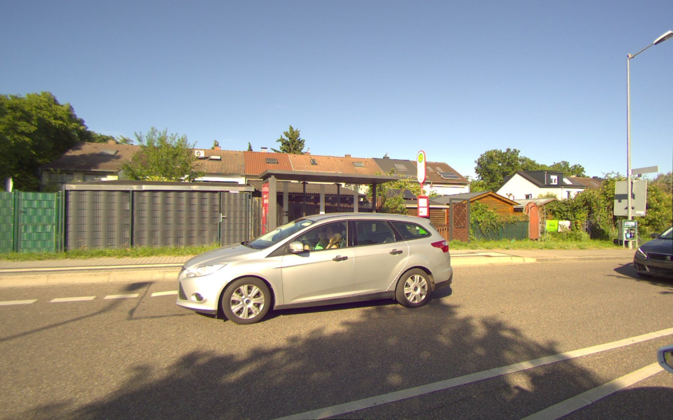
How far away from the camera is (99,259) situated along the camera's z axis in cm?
784

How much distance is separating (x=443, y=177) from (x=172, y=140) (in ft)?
92.7

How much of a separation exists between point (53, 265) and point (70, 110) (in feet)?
152

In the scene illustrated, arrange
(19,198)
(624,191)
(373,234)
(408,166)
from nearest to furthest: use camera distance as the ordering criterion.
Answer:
1. (373,234)
2. (19,198)
3. (624,191)
4. (408,166)

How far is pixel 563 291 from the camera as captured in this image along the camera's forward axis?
21.8 feet

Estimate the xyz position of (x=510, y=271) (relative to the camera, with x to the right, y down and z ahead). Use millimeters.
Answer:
(4378, 1442, 8837)

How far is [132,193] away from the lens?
33.7 feet

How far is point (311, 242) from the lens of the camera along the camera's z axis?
477 centimetres

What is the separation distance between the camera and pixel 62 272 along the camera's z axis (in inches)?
266

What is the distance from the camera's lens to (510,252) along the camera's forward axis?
11.2m

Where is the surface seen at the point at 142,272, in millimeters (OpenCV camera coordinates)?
(-4105, 1195, 7200)

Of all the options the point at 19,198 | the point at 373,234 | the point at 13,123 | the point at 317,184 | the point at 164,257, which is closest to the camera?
the point at 373,234

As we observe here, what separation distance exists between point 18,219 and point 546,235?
834 inches

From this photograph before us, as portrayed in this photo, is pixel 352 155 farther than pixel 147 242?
Yes

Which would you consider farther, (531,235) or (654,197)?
(654,197)

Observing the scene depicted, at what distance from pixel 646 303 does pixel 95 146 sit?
39524 mm

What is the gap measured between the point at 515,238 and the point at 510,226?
82cm

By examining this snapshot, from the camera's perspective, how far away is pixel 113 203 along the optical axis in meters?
10.1

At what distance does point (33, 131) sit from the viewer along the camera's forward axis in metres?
29.5

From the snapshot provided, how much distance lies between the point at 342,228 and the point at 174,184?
742 centimetres

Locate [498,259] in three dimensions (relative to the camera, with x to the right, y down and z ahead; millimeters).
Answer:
(5058, 1422, 10923)

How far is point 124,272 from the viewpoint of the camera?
23.1 ft

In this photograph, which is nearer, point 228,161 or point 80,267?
point 80,267
